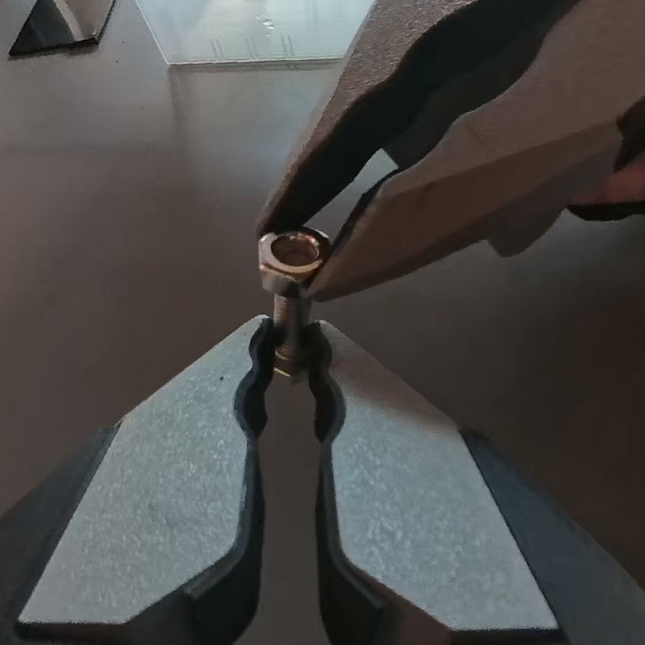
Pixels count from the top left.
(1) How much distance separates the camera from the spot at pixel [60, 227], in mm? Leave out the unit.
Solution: 287
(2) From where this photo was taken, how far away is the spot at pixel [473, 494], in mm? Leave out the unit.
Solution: 81
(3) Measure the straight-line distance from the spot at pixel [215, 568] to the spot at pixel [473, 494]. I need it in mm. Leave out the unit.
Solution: 40
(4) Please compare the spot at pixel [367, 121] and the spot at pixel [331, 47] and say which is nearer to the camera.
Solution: spot at pixel [367, 121]
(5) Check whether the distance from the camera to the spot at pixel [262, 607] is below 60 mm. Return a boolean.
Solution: false
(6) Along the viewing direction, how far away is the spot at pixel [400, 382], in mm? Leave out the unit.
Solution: 107
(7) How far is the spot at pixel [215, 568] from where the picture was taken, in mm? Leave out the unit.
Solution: 67
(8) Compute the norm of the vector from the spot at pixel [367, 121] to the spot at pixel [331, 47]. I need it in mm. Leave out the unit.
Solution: 233
